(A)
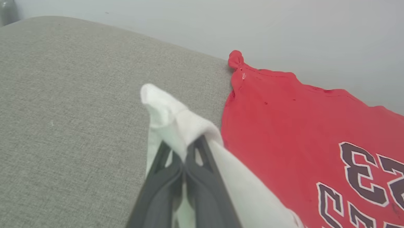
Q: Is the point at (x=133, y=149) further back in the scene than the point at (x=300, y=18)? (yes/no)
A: no
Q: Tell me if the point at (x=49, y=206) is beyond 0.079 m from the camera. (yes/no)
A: yes
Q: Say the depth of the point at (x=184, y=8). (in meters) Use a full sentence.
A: In this image, the depth of the point at (x=184, y=8) is roughly 0.589 m.
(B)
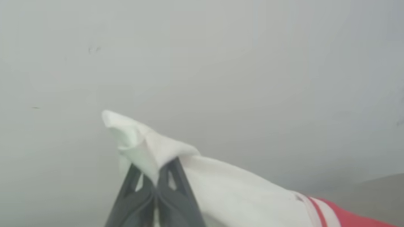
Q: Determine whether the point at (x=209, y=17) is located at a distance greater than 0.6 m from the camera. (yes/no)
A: no
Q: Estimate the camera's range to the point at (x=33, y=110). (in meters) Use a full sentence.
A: The distance from the camera to the point at (x=33, y=110) is 0.437 m.
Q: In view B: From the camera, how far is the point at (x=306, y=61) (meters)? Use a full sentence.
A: Looking through the camera, the point at (x=306, y=61) is about 0.552 m away.
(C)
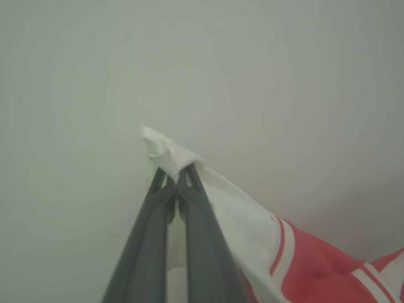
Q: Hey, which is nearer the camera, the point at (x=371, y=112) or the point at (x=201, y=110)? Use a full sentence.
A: For the point at (x=371, y=112) versus the point at (x=201, y=110), closer to the camera is the point at (x=201, y=110).
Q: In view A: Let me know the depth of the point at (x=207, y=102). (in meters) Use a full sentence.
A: The camera is separated from the point at (x=207, y=102) by 0.306 m.
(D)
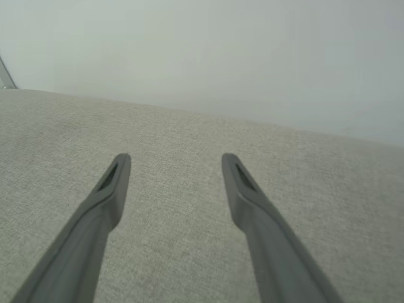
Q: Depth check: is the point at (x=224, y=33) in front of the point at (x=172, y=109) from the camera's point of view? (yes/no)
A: no
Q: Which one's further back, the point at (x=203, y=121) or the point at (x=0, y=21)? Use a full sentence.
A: Of the two, the point at (x=203, y=121) and the point at (x=0, y=21), the farther is the point at (x=0, y=21).
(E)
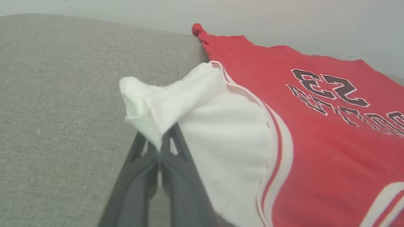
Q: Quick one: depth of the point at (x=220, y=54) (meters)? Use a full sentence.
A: Looking through the camera, the point at (x=220, y=54) is about 0.372 m away.
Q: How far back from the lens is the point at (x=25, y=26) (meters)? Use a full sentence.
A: Measured from the camera, the point at (x=25, y=26) is 0.340 m away.
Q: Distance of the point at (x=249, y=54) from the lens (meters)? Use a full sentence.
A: Relative to the camera, the point at (x=249, y=54) sits at a depth of 0.392 m.
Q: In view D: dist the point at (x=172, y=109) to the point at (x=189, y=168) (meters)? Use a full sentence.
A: The straight-line distance between the point at (x=172, y=109) and the point at (x=189, y=168) is 0.153 m.
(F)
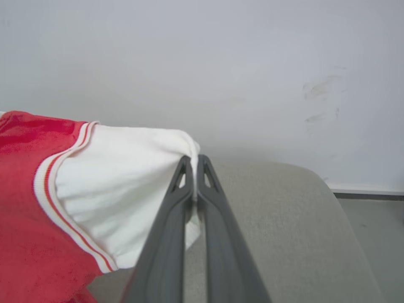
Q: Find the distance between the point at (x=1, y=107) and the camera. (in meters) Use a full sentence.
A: The camera sees the point at (x=1, y=107) at a depth of 0.569 m.
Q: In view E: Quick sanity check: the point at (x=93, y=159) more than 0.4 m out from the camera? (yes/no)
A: no
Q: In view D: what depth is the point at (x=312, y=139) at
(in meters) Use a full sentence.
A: The point at (x=312, y=139) has a depth from the camera of 0.274 m.
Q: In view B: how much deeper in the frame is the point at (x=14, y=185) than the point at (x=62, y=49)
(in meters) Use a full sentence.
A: The depth of the point at (x=14, y=185) exceeds that of the point at (x=62, y=49) by 0.086 m.
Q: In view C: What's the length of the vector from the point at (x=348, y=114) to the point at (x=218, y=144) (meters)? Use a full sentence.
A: The actual distance between the point at (x=348, y=114) and the point at (x=218, y=144) is close to 0.185 m.
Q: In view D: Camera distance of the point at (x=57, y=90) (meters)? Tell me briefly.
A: The camera depth at the point at (x=57, y=90) is 0.697 m.
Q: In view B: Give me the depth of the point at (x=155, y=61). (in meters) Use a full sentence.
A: The distance from the camera to the point at (x=155, y=61) is 0.461 m.
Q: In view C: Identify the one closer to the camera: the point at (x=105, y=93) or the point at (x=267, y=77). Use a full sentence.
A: The nearer to the camera, of the point at (x=105, y=93) and the point at (x=267, y=77), is the point at (x=105, y=93).
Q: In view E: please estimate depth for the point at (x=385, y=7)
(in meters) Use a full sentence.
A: The distance from the camera to the point at (x=385, y=7) comes out to 0.569 m.
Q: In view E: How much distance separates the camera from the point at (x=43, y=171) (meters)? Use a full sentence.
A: The camera is separated from the point at (x=43, y=171) by 0.186 m.
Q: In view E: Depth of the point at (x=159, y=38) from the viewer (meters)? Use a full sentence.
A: Seen from the camera, the point at (x=159, y=38) lies at a depth of 0.383 m.
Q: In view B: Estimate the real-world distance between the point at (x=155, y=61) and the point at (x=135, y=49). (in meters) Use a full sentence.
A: Measured in 3D, the distance from the point at (x=155, y=61) to the point at (x=135, y=49) is 0.038 m.
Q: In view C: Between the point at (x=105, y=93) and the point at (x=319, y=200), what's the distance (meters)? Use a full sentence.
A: The segment joining the point at (x=105, y=93) and the point at (x=319, y=200) has a length of 0.315 m.
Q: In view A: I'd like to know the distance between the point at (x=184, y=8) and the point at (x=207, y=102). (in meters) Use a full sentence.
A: The distance of the point at (x=184, y=8) from the point at (x=207, y=102) is about 0.368 m.
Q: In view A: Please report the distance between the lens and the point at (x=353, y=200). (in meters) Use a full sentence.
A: Seen from the camera, the point at (x=353, y=200) lies at a depth of 0.242 m.
